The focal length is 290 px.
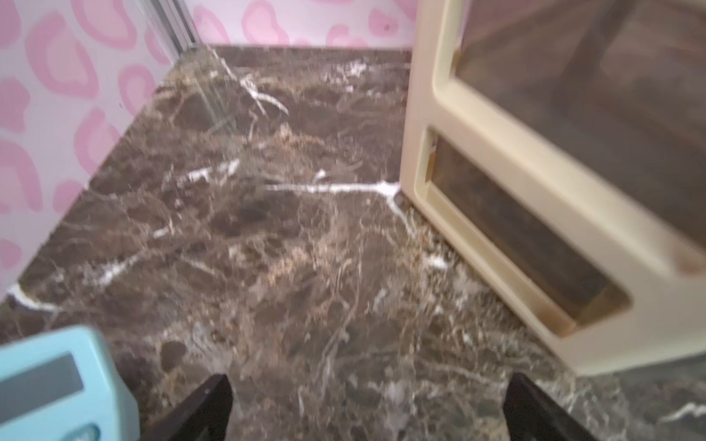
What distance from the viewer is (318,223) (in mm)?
220

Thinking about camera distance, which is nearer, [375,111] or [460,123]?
[460,123]

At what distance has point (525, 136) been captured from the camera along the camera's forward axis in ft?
0.401

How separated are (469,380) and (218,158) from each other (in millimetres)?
251

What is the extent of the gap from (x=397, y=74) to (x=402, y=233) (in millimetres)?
187

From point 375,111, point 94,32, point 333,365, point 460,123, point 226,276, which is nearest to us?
point 460,123

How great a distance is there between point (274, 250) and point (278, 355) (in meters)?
0.067

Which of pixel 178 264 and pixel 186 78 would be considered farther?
pixel 186 78

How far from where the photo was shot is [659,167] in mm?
91

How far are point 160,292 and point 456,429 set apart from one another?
0.199 meters

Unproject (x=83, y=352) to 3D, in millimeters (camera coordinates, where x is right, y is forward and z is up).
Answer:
(-130, 145, -60)

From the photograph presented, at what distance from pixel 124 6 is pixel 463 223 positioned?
41.9 cm

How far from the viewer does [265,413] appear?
15.8 centimetres

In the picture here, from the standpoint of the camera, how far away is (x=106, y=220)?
23.5 centimetres

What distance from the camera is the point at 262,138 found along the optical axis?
27.4cm

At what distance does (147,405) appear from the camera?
0.165 metres

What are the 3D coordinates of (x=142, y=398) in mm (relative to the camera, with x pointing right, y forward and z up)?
(-118, 167, -95)

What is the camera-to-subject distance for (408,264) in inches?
7.81

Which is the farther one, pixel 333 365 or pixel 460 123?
pixel 333 365

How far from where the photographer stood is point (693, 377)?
15.1 cm

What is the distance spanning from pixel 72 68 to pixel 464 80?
35.8 cm

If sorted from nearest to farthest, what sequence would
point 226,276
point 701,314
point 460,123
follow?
point 701,314, point 460,123, point 226,276

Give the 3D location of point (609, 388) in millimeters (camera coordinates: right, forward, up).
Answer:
(141, 152, -86)
